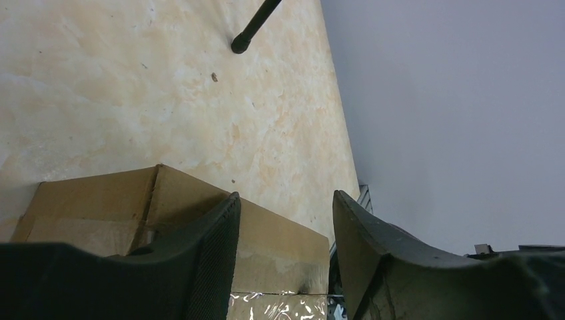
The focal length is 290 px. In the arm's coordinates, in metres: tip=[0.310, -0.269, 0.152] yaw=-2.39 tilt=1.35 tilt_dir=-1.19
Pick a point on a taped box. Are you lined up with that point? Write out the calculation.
Taped box: at (104, 213)
Going straight down, the gripper lands at: (249, 200)
Gap right in the image ~ -0.060 m
Gap up in the image ~ -0.010 m
Image right, in the arm's axes = (cos(yaw), sin(yaw)) = (cos(-2.39), sin(-2.39)) = (-0.731, -0.683)
Image up, in the arm's axes = (-sin(yaw), cos(yaw)) = (0.683, -0.731)
Move = gap right * image right + gap up * image up = -0.060 * (-0.731, -0.683) + (-0.010) * (0.683, -0.731) = (0.037, 0.048) m
New position = tip + move = (0.310, -0.269) + (0.037, 0.048) = (0.347, -0.221) m
Distance to move = sqrt(0.037**2 + 0.048**2) = 0.061 m
Lined up (within 0.02 m)? 0.061 >= 0.02, so no
